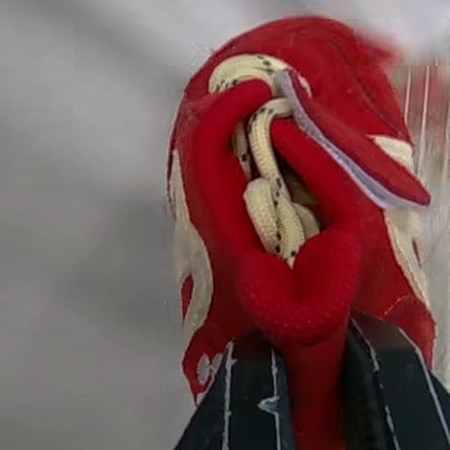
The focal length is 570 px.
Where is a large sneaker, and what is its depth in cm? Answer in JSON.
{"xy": [297, 195], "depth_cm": 11.7}
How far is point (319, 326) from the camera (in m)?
0.078
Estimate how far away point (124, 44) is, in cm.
26.1
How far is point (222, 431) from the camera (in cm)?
6.6
